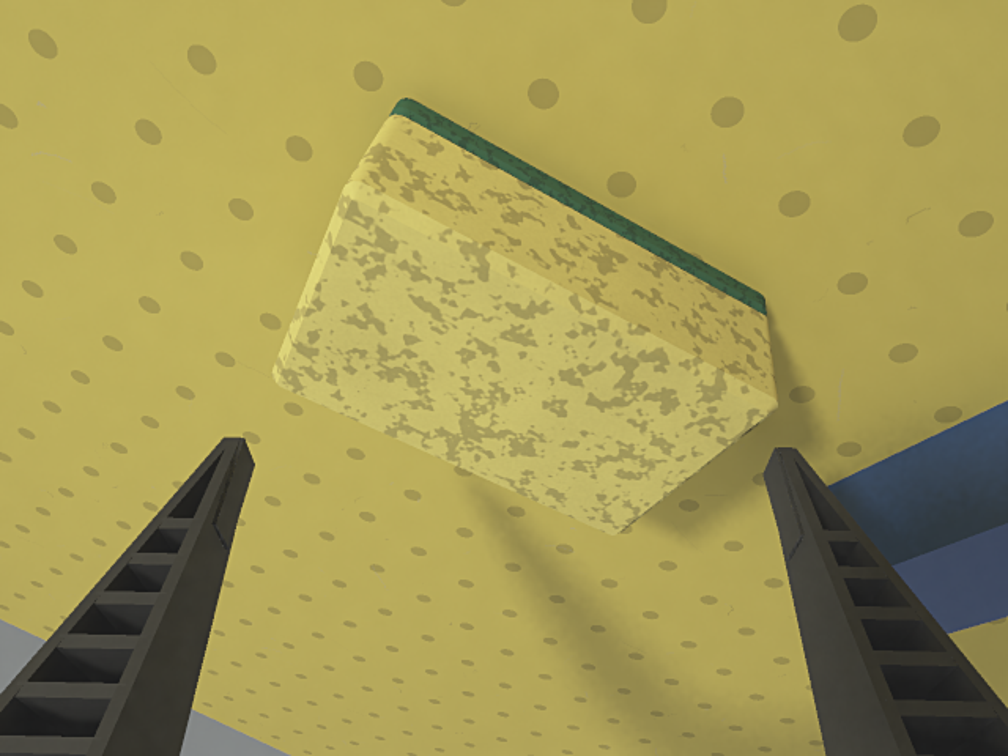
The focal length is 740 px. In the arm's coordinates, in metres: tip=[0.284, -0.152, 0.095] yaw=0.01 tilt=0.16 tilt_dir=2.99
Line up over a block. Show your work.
Block: pixel (942, 518)
Spot straight below the gripper: (516, 421)
Error right in the picture ≈ 0.094 m
Error up in the picture ≈ -0.027 m
Picture right, in the arm's axes = (cos(yaw), sin(yaw)) = (cos(0.01), sin(0.01)) = (1.000, 0.010)
Picture up, in the arm's axes = (-sin(yaw), cos(yaw)) = (-0.010, 1.000)
Move = error right * picture right + error up * picture up = 0.094 * (1.000, 0.010) + (-0.027) * (-0.010, 1.000) = (0.094, -0.026) m
Target = tip + move = (0.284, -0.152) + (0.094, -0.026) = (0.378, -0.178) m
Distance to move = sqrt(0.094^2 + (-0.026)^2) = 0.098 m
Lined up to begin with (within 0.02 m)? 0.098 >= 0.02, so no
